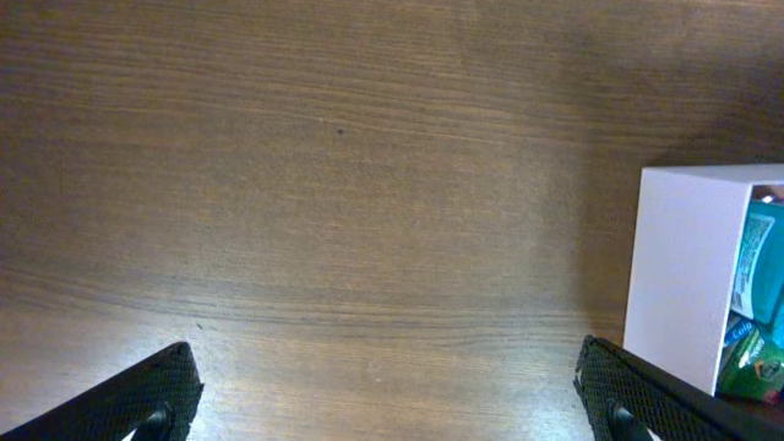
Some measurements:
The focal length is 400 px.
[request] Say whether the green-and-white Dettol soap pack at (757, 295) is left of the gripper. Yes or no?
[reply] no
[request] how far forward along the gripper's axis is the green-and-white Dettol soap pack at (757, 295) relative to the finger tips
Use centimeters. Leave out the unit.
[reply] 10.2
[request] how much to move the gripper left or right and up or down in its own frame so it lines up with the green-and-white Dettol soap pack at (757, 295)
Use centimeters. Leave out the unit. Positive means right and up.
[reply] [19.6, -5.7]
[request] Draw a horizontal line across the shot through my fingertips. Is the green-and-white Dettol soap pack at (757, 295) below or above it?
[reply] above
